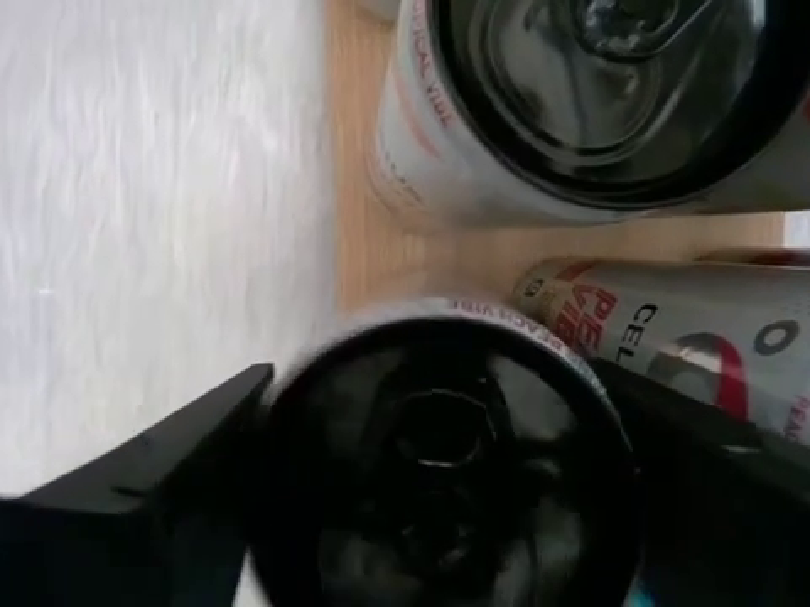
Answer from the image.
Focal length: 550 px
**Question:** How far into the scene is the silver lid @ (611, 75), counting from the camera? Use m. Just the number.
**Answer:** 0.070

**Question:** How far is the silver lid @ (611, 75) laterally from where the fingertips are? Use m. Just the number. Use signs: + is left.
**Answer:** -0.020

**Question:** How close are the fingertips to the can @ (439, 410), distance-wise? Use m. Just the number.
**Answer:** 0.034

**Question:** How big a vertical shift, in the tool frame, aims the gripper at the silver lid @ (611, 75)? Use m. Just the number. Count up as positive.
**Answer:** 0.059

